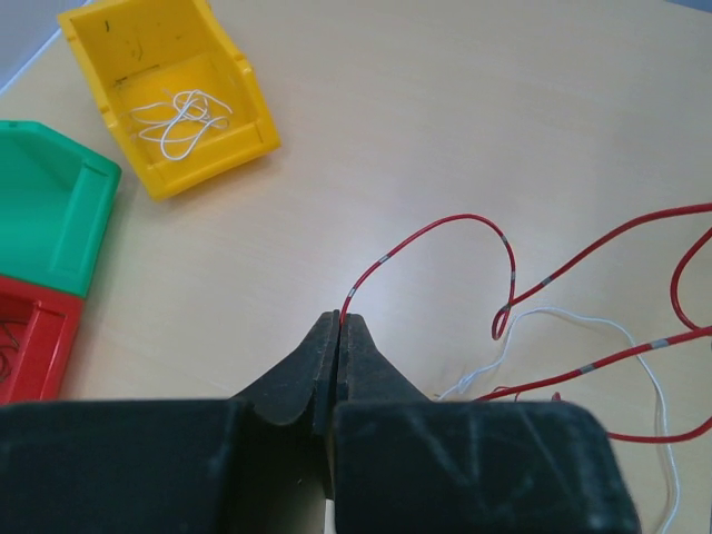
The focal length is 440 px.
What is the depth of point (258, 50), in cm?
46.2
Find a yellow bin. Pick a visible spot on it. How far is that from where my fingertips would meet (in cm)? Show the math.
Where the fingertips would meet: pixel (342, 320), depth ~ 14.9 cm
Yellow bin: pixel (141, 50), depth ~ 41.7 cm
Ahead = object depth - fingertip depth = 41.7 - 14.9 = 26.8 cm
Right of the fingertips ~ -20.4 cm
Down from the fingertips ~ -23.1 cm
Straight-line distance = sqrt(ahead**2 + right**2 + down**2) = sqrt(26.8**2 + (-20.4)**2 + (-23.1)**2) = 40.8 cm
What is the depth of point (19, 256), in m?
0.356
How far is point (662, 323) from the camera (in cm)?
35.0
